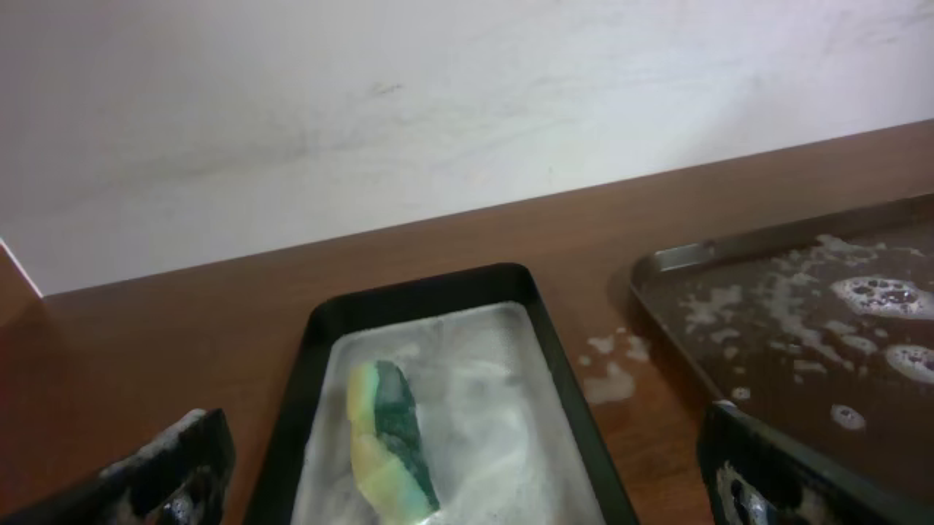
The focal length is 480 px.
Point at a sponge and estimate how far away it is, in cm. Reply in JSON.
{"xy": [387, 458], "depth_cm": 24.1}
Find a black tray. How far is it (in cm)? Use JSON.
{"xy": [435, 296], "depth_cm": 41.9}
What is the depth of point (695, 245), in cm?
43.3
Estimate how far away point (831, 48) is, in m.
0.577
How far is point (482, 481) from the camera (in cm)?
27.5
